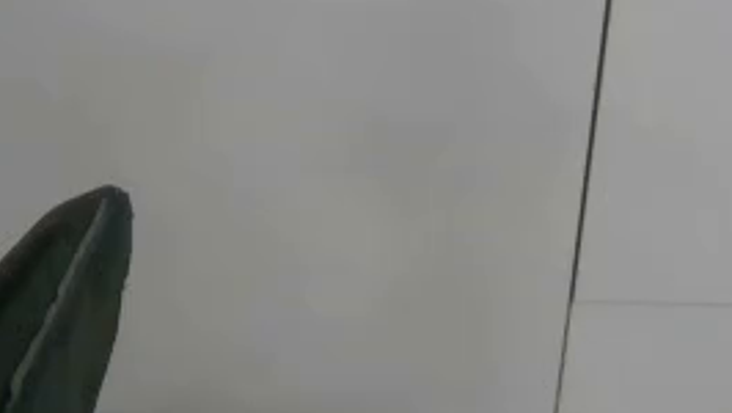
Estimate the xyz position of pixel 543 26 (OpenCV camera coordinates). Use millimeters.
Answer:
(93, -94, 468)

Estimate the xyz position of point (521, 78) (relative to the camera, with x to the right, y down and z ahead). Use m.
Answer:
(0.085, -0.069, 0.490)

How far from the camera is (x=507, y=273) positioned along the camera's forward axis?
0.597 m

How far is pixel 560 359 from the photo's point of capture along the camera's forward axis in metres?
0.655

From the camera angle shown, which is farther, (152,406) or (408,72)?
(152,406)

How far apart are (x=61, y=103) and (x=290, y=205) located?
5.91 inches

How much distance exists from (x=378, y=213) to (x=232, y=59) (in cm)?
13.7

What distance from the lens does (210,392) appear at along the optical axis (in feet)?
2.433

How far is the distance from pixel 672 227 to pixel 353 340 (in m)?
0.249

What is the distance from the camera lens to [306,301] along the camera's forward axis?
0.648 m

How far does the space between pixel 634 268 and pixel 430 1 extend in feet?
0.750

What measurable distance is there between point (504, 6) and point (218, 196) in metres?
0.228

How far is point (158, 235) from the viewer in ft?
2.022

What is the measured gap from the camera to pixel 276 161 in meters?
0.558

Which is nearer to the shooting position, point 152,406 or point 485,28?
point 485,28

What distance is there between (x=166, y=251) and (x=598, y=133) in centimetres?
30.5

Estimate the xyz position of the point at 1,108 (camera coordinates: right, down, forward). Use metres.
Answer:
(-0.221, -0.059, 0.560)

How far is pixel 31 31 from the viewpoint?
515 mm

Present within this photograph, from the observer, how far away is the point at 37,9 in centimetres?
50.4

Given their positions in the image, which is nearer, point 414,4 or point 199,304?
point 414,4

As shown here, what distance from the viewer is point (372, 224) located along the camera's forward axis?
0.584 metres
